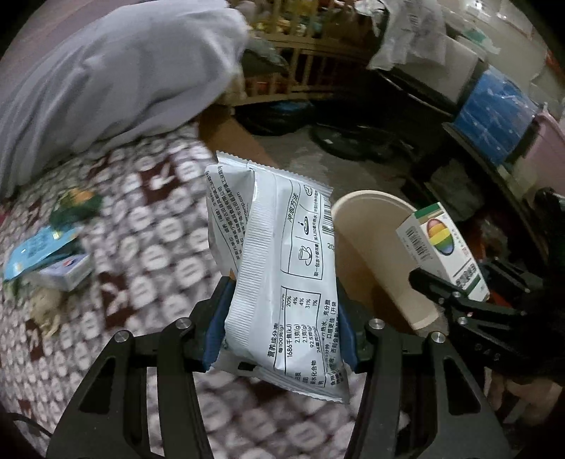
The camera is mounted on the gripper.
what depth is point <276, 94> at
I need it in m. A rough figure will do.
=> 0.88 m
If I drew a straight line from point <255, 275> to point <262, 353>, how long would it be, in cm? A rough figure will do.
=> 3 cm
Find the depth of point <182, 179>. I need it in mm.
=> 216 mm
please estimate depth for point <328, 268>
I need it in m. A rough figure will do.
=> 0.10 m
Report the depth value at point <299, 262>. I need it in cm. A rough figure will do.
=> 9 cm
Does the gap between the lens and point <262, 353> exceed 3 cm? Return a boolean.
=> True
